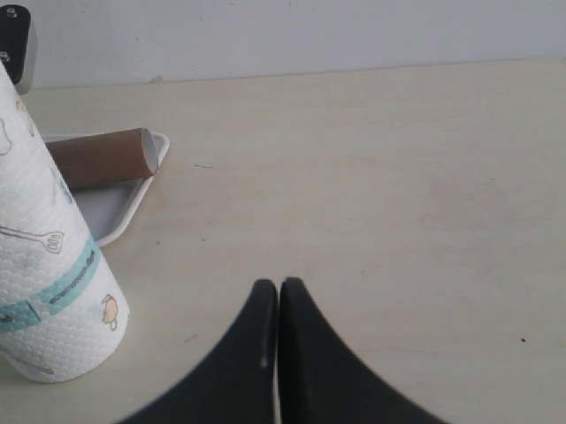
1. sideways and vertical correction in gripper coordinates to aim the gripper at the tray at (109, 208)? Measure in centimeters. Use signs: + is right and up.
[-16.2, -8.8]
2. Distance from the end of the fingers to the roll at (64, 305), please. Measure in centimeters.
18.7
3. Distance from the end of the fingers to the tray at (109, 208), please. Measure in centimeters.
34.3
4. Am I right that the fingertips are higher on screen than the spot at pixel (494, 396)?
yes
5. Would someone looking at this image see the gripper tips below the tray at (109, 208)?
yes
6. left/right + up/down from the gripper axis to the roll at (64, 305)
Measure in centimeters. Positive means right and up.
[-12.4, -7.8]
